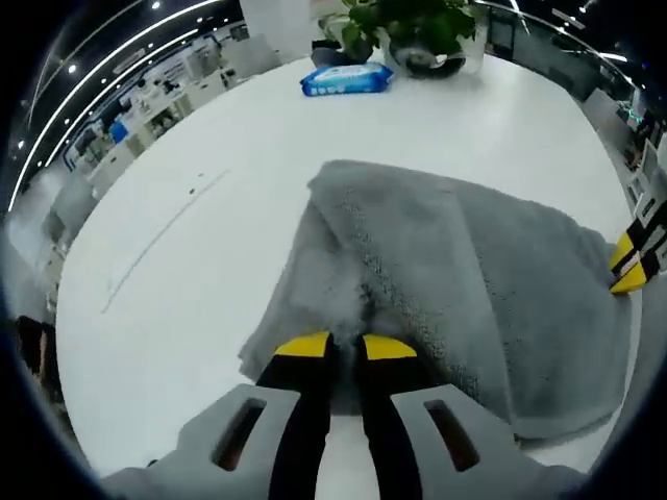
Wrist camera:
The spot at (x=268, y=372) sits 7.5 cm from the camera.
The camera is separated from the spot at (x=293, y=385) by 6.8 cm.
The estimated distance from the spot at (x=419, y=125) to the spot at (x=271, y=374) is 31.6 cm.
